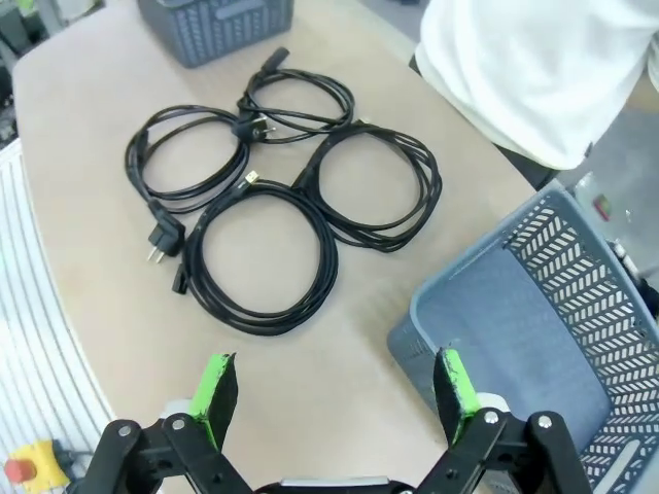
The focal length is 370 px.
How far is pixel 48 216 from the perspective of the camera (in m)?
0.39

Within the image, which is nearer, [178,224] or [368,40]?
[178,224]

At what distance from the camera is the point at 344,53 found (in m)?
0.54

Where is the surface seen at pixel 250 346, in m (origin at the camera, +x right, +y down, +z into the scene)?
(-0.080, 0.093, 0.366)

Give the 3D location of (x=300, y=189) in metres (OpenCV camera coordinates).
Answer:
(-0.034, -0.075, 0.418)

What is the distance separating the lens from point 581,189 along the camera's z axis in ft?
3.65

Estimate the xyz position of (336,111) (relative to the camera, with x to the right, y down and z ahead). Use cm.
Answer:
(0.9, -19.9, 48.9)

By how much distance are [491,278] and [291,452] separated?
0.970 feet

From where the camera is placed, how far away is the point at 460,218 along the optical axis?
443 mm

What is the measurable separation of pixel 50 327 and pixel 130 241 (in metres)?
0.26

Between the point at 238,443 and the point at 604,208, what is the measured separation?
1394mm

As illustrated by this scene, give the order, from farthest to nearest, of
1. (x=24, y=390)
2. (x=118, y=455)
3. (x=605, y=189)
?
(x=605, y=189) → (x=24, y=390) → (x=118, y=455)

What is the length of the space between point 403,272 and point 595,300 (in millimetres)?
228

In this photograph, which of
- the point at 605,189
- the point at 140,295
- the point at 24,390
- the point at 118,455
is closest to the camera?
the point at 118,455

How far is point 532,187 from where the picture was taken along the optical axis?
47.7cm

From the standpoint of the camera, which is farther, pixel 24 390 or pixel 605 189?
pixel 605 189

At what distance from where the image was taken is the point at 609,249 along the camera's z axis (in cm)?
30.0

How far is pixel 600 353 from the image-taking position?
1.172 ft

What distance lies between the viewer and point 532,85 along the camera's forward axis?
1.319 ft

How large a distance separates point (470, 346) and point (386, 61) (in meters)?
0.45

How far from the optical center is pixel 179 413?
9.5 centimetres

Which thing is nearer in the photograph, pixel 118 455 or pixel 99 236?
pixel 118 455

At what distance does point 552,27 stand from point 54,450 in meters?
0.88
